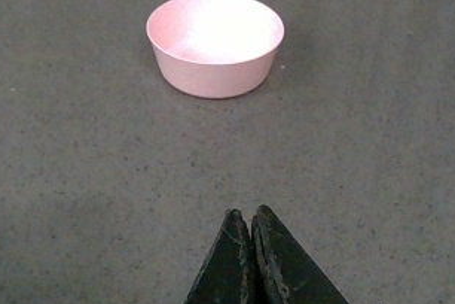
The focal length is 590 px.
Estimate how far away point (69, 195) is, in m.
0.423
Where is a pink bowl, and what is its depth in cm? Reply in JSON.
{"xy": [214, 42], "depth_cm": 58.3}
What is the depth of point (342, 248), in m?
0.386
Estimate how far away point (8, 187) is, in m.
0.430
